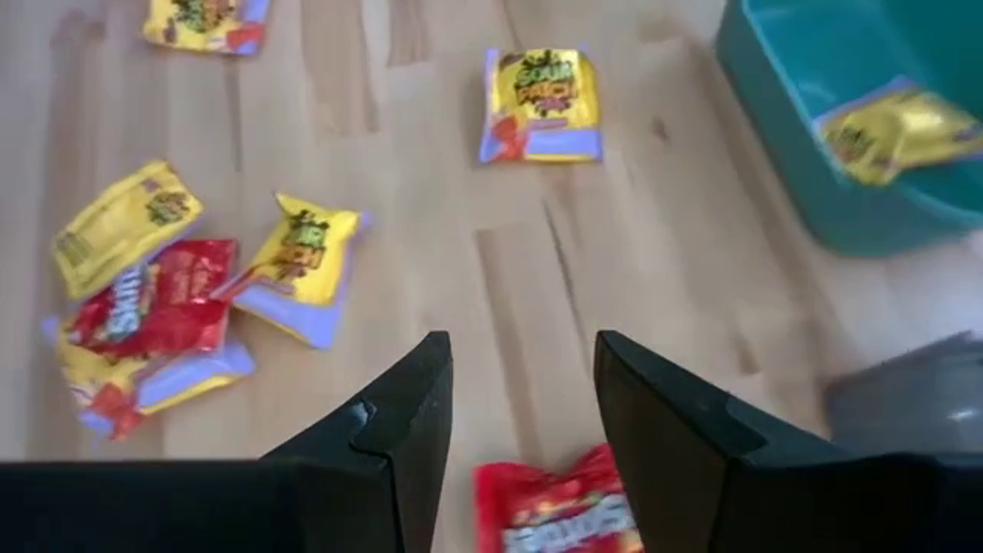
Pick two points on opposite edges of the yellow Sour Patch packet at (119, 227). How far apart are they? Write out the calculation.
Real size ≈ 8.1 cm
Edges: (58, 268), (183, 187)
Apparent size = sqrt((183 - 58)^2 + (268 - 187)^2) = 149 px
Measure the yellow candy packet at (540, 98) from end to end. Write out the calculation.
Real size ≈ 6.9 cm
Edges: (540, 49), (540, 160)
Apparent size = 160 - 49 = 111 px
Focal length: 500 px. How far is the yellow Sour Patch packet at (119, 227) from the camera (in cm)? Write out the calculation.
Depth = focal length * real size / apparent size = 500 * 8.1 / 149 = 27.2 cm
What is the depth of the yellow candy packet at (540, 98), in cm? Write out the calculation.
Depth = focal length * real size / apparent size = 500 * 6.9 / 111 = 31.1 cm
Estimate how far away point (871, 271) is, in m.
0.276
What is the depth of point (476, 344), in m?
0.268
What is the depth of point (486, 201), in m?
0.295
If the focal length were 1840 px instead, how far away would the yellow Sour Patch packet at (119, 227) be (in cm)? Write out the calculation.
Depth = focal length * real size / apparent size = 1840 * 8.1 / 149 = 100.0 cm
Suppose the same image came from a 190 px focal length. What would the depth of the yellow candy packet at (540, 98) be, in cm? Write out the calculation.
Depth = focal length * real size / apparent size = 190 * 6.9 / 111 = 11.8 cm
